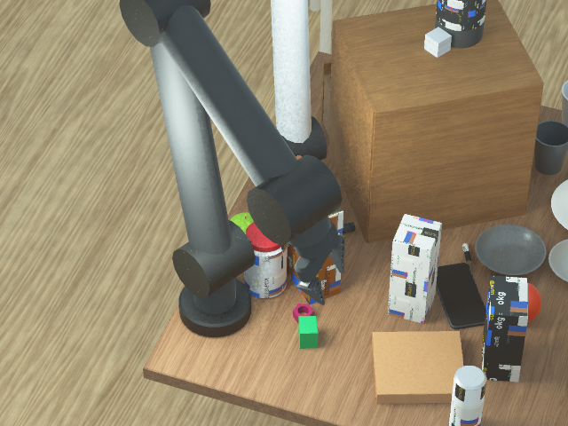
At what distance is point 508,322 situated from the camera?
10.245ft

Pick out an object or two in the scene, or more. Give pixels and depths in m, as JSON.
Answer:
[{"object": "bowl", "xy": [510, 249], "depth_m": 3.449}, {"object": "block", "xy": [437, 42], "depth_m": 3.318}]

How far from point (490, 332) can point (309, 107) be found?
0.54 m

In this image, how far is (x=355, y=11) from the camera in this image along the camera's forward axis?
5.13 metres

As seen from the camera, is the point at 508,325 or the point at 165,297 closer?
the point at 508,325

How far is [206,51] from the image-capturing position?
2870 mm

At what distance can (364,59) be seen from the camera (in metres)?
3.33

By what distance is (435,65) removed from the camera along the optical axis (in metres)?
3.33

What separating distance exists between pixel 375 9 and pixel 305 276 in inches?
92.68

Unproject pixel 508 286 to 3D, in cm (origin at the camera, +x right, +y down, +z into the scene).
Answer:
(37.9, 12.4, 315.7)

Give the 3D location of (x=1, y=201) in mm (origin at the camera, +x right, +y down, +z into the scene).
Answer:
(-696, -27, 4590)

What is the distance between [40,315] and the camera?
4.33 meters

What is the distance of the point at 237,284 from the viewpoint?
131.46 inches

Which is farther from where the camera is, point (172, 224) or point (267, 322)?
point (172, 224)

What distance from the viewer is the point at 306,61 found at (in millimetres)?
3289

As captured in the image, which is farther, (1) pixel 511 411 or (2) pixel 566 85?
(2) pixel 566 85

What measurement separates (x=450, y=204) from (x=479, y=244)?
0.300 ft

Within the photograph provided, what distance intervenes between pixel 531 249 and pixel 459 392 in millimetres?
473
